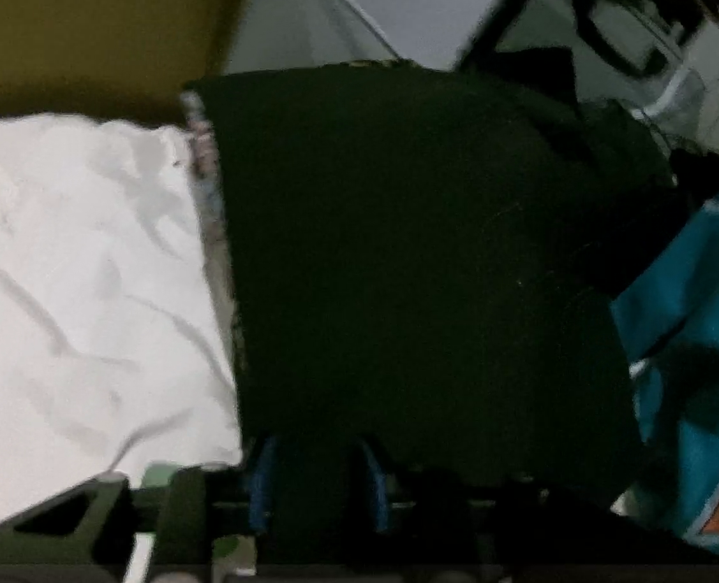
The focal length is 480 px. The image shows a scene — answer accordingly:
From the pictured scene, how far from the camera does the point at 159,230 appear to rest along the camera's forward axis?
259 millimetres

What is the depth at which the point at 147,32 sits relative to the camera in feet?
0.82

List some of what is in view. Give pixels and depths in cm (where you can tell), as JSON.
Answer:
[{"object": "black garment", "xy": [416, 269]}, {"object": "white bed sheet", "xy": [1, 333], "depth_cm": 19.1}]

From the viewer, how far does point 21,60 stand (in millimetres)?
235

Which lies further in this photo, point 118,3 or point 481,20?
point 481,20

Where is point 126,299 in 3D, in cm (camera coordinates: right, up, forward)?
(-12.5, -0.3, 23.3)

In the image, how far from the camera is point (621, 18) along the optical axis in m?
0.49

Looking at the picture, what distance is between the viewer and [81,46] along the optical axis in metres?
0.24

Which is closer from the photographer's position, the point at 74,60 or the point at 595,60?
the point at 74,60

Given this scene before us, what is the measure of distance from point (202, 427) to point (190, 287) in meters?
0.08

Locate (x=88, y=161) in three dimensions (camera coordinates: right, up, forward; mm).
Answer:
(-170, 86, 258)

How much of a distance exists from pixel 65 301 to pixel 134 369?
0.181 ft

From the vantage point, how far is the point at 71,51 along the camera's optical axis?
0.24 metres

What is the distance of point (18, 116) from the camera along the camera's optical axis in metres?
0.27

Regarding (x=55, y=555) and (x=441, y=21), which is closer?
(x=55, y=555)

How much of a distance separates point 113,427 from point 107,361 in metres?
0.04

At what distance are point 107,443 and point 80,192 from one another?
6.10 inches

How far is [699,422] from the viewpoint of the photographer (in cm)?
24.2
